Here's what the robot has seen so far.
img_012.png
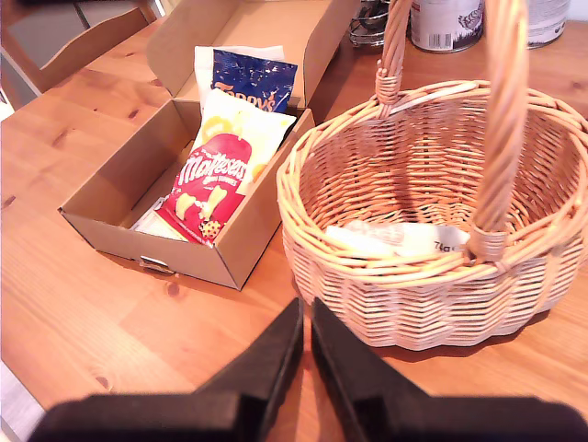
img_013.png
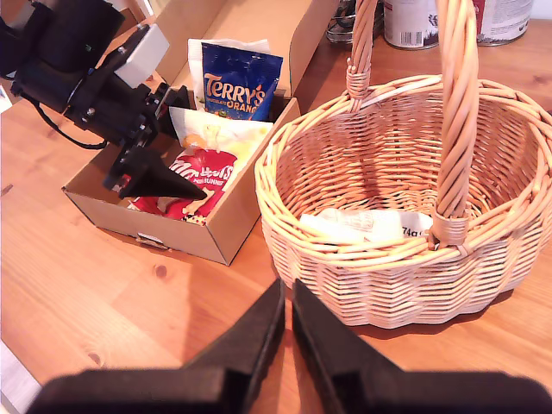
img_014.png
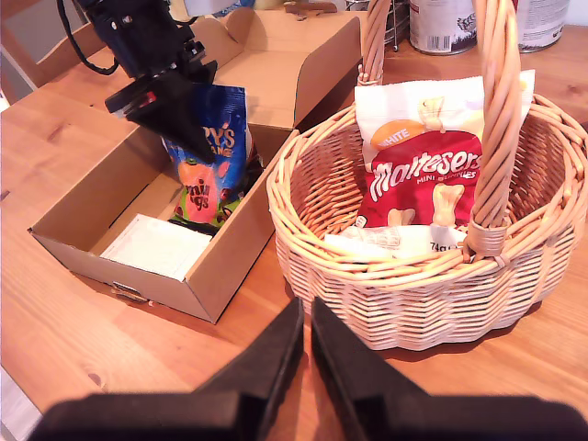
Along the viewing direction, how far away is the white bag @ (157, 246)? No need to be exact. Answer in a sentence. The white bag @ (157, 246) sits 45 cm from the camera.
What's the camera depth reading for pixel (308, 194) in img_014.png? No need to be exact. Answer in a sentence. Along the camera's viewing axis, pixel (308, 194) in img_014.png is 36 cm out.
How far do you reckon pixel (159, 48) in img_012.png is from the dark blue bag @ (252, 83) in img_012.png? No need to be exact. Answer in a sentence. distance from pixel (159, 48) in img_012.png to the dark blue bag @ (252, 83) in img_012.png is roughly 14 cm
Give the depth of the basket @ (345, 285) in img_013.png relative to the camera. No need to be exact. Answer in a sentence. The basket @ (345, 285) in img_013.png lies at roughly 26 cm from the camera.
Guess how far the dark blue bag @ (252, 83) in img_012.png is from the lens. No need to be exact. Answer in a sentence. Looking through the camera, the dark blue bag @ (252, 83) in img_012.png is about 46 cm away.
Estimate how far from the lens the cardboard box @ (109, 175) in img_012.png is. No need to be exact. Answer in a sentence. From where the picture was taken, the cardboard box @ (109, 175) in img_012.png is about 46 cm away.
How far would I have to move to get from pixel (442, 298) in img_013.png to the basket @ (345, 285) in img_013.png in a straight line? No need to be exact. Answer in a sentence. Pixel (442, 298) in img_013.png and the basket @ (345, 285) in img_013.png sit about 7 cm from each other.
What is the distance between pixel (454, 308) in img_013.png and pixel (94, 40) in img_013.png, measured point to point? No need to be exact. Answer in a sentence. Measured in 3D, the distance from pixel (454, 308) in img_013.png to pixel (94, 40) in img_013.png is 37 cm.
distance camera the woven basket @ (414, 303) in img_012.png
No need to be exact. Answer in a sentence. As far as I can tell, the woven basket @ (414, 303) in img_012.png is 25 cm from the camera.
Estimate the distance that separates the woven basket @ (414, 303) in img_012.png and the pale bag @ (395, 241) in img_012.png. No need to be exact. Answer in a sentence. Going straight from the woven basket @ (414, 303) in img_012.png to the pale bag @ (395, 241) in img_012.png covers 5 cm.
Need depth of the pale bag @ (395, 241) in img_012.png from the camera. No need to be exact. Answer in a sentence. The scene depth at the pale bag @ (395, 241) in img_012.png is 28 cm.
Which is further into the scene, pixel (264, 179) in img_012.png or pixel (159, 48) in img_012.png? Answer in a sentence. Comparing how far pixel (264, 179) in img_012.png and pixel (159, 48) in img_012.png are from the camera, the farther is pixel (159, 48) in img_012.png.
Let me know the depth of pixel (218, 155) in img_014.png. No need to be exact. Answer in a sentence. Pixel (218, 155) in img_014.png is at a depth of 41 cm.
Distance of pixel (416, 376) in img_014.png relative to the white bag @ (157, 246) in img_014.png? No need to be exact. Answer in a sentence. Pixel (416, 376) in img_014.png lies at a distance from the white bag @ (157, 246) in img_014.png of about 29 cm.
